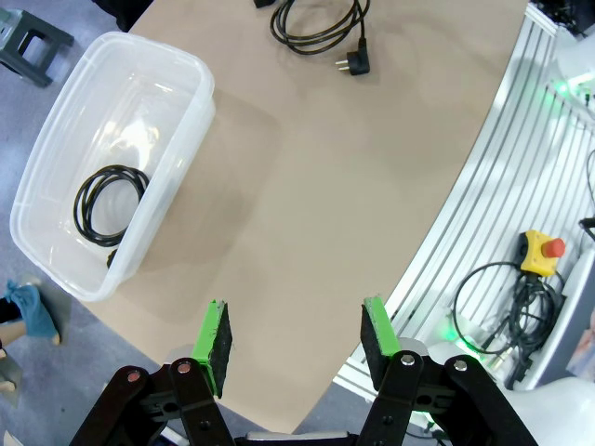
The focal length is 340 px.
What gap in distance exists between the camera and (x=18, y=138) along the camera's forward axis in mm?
1415

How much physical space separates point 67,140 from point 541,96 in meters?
0.949

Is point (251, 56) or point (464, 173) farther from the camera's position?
point (464, 173)

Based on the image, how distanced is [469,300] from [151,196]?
595 mm

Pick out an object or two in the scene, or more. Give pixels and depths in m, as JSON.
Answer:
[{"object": "bin", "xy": [207, 85], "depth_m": 0.363}]

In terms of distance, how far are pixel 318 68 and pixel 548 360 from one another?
2.387 feet

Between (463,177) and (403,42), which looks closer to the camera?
(403,42)

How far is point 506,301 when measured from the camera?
1.974 ft

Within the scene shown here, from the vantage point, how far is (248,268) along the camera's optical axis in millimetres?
467

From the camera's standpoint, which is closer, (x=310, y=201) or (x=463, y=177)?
(x=310, y=201)

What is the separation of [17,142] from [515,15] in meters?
2.250

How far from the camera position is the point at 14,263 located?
140.6cm

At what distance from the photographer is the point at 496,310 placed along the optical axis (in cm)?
60.2

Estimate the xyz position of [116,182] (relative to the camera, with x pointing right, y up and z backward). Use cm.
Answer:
(-27.6, 7.2, -46.3)

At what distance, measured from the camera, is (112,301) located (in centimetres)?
47.2

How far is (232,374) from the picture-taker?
46.7cm

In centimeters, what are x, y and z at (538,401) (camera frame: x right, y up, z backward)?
(28.7, -20.4, -28.7)

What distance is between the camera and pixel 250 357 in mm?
467
